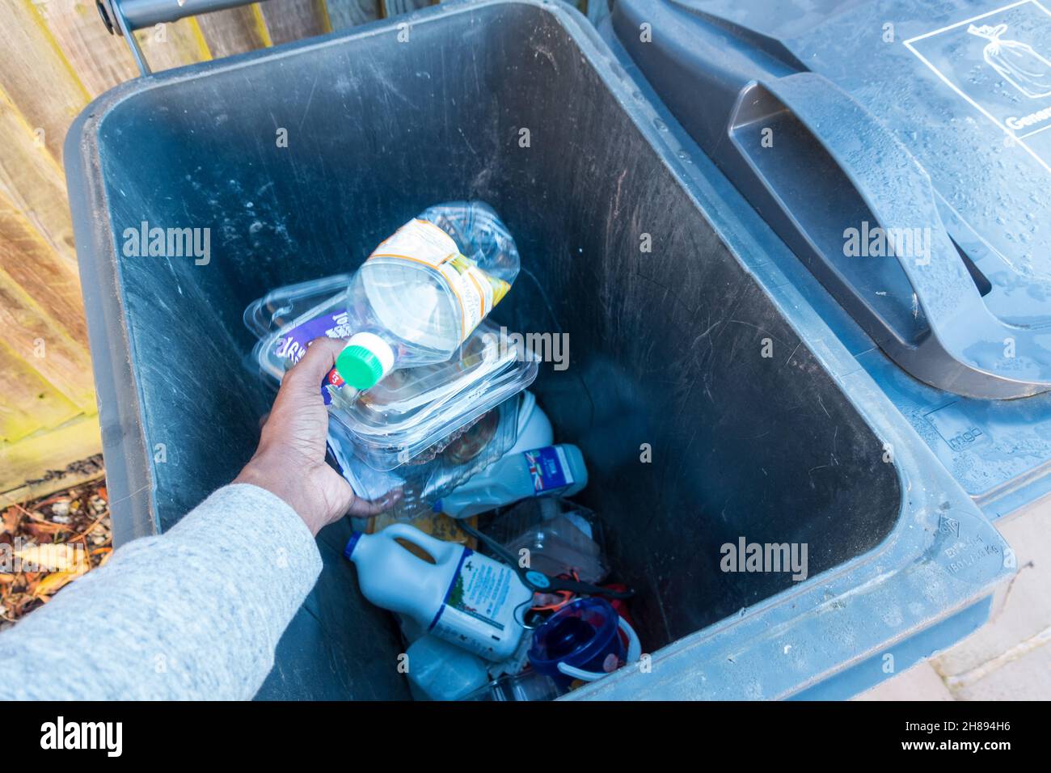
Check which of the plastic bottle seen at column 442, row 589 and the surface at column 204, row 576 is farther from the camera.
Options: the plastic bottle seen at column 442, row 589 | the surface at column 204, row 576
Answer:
the plastic bottle seen at column 442, row 589
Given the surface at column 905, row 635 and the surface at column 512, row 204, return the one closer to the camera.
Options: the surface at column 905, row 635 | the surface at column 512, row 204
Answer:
the surface at column 905, row 635
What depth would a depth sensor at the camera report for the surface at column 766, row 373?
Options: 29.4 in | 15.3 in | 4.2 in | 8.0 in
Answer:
29.4 in
